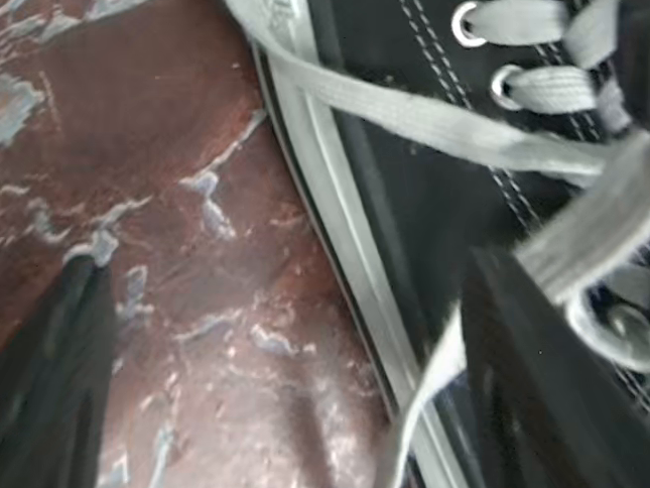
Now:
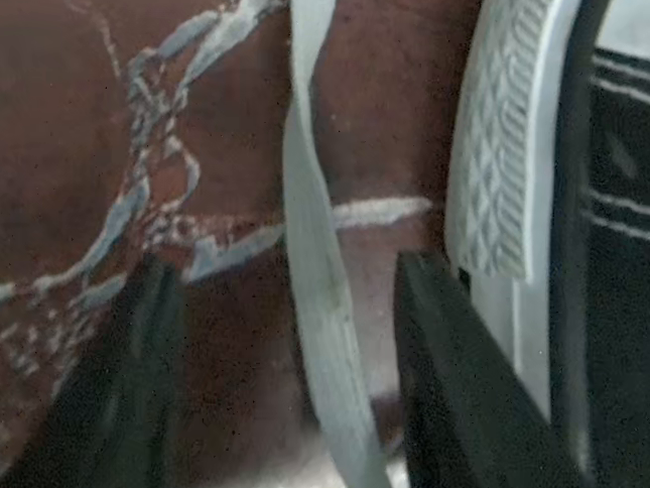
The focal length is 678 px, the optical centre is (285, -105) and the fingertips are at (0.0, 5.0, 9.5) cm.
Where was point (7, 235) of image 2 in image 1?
out of view
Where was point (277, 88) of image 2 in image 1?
out of view
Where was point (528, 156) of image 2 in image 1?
out of view
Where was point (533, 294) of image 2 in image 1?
[301, 23]
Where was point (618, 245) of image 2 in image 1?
out of view
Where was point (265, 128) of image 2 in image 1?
out of view
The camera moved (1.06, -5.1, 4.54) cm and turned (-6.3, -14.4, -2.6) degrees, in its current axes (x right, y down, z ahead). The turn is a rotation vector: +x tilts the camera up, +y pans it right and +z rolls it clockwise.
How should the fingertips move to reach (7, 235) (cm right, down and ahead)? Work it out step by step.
Match in image 1: out of view, so can't triangulate
Depth ≈ 10.6 cm
Right of the camera ≈ -4.4 cm
Down from the camera ≈ 5.0 cm
From the fingertips = (right, down, depth) − fingertips = (-4.4, 5.0, 10.6) − (0.0, 5.0, 9.5) = (-4.4, 0.0, 1.1) cm
Between the fingers? maybe
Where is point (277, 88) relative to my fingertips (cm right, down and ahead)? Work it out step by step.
Match in image 1: out of view, so can't triangulate
Depth ≈ 11.9 cm
Right of the camera ≈ -0.1 cm
Down from the camera ≈ 3.2 cm
From the fingertips = (right, down, depth) − fingertips = (-0.1, 3.2, 11.9) − (0.0, 5.0, 9.5) = (-0.1, -1.8, 2.4) cm
Between the fingers? no
